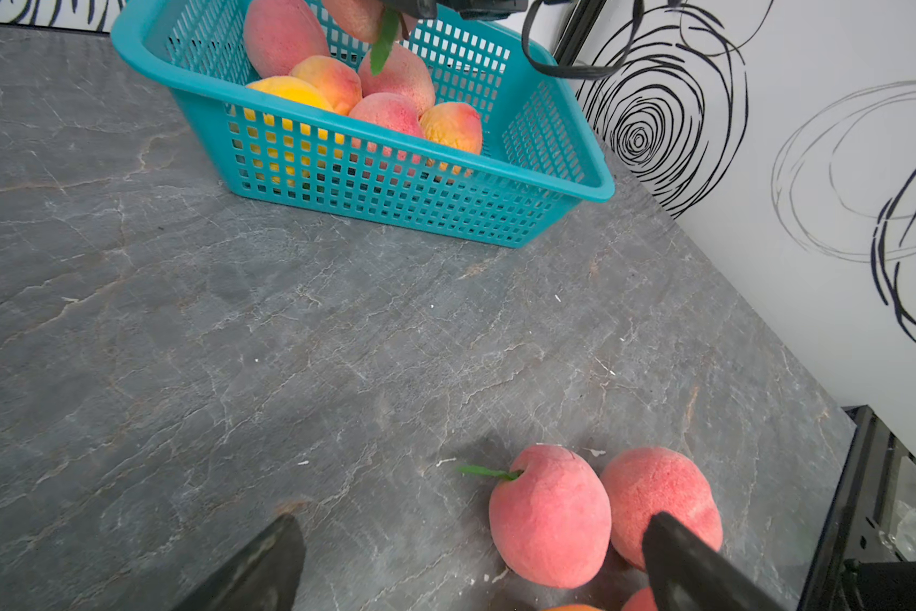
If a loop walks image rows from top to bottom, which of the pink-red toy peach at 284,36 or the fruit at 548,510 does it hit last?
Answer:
the fruit
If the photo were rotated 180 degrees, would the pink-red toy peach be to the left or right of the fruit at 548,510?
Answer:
right
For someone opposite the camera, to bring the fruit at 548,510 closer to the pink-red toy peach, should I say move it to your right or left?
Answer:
right
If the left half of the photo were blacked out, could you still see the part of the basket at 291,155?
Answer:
no
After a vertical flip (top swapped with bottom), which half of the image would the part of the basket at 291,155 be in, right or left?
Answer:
left
